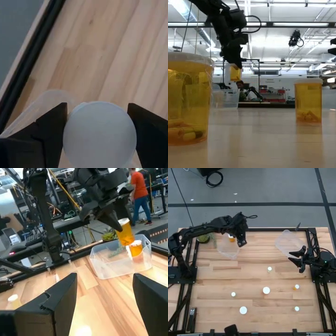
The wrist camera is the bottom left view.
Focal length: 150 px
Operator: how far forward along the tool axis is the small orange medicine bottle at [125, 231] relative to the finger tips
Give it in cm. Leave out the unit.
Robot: 30.9
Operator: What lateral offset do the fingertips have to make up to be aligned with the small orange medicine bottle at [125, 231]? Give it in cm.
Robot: right: 7.7
